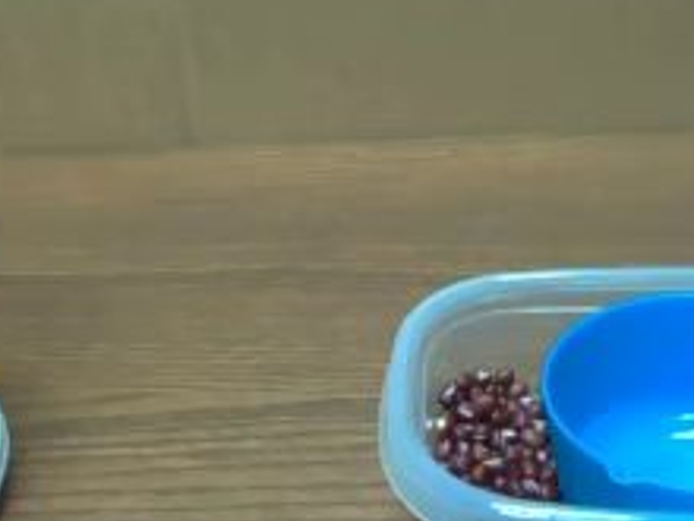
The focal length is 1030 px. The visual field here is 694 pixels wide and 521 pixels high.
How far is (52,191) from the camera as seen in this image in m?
0.61

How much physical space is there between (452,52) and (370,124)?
0.223 ft

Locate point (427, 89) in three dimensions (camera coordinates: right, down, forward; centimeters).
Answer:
(4.8, -10.3, 62.1)

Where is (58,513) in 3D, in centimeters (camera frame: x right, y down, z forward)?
(-10.5, 9.1, 37.1)

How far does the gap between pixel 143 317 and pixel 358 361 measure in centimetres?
10.8

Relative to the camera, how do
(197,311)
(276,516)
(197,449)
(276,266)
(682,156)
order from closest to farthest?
(276,516) < (197,449) < (197,311) < (276,266) < (682,156)

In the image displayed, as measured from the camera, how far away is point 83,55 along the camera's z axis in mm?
631

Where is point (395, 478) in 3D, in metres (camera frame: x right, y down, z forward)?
(0.012, 0.057, 0.280)

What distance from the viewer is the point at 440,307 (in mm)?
340

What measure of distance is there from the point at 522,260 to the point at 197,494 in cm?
20.6

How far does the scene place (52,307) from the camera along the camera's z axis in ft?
1.62

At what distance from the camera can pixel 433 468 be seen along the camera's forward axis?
274 mm

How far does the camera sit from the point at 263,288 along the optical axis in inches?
19.48

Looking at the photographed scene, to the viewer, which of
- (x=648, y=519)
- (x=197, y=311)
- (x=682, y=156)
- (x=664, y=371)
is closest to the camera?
(x=648, y=519)

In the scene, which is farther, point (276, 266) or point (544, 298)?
point (276, 266)

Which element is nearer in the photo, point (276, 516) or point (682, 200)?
point (276, 516)

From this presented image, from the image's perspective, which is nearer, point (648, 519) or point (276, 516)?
point (648, 519)

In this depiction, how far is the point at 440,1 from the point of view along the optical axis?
59.4 cm

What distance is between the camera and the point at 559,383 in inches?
12.59

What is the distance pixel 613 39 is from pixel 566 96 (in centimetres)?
4.2

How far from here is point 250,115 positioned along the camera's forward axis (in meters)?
0.64

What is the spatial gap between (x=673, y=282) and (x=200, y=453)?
0.18m

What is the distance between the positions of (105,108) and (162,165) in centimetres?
5.9
